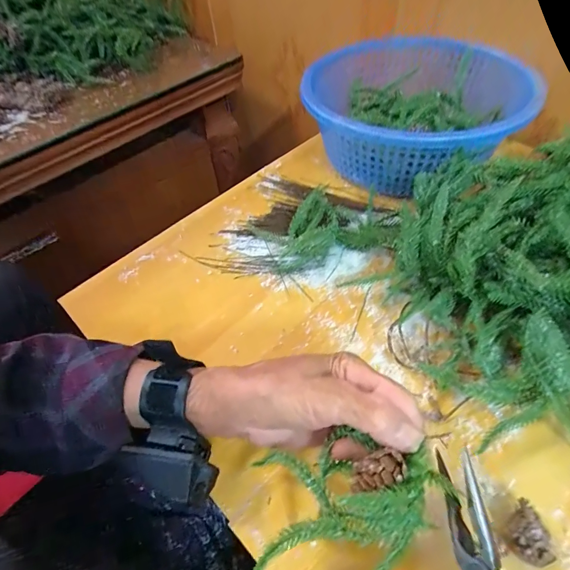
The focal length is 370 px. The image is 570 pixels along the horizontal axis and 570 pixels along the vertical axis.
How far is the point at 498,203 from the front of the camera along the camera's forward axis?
326 mm

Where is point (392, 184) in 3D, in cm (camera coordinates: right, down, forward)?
(13.0, -12.2, 44.9)

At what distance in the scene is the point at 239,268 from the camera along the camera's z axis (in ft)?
1.371

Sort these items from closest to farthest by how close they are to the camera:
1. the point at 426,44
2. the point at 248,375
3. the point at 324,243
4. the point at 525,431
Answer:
the point at 248,375, the point at 525,431, the point at 324,243, the point at 426,44

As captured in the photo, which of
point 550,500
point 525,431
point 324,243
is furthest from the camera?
point 324,243

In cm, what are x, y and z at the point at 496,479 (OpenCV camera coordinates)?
(15.5, 14.3, 27.2)

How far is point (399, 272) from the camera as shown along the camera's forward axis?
1.194ft

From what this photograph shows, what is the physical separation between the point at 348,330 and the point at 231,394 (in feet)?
0.523

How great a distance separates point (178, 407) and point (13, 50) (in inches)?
29.79

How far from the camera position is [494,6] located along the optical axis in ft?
1.752

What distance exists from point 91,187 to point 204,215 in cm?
35.9

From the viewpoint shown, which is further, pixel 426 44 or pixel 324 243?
pixel 426 44

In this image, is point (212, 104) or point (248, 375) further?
point (212, 104)

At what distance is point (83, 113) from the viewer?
636 millimetres

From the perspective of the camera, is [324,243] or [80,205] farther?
[80,205]

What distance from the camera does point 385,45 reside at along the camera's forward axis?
20.70 inches

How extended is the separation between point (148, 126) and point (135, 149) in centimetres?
5.7

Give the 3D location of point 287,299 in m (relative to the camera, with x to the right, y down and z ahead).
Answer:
(0.002, 0.016, 0.387)

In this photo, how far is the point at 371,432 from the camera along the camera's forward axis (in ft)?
0.659

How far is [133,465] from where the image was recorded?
25.8 cm

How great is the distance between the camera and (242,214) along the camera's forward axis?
475 millimetres

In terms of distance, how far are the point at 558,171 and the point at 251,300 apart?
0.298 metres

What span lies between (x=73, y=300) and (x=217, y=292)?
6.39 inches
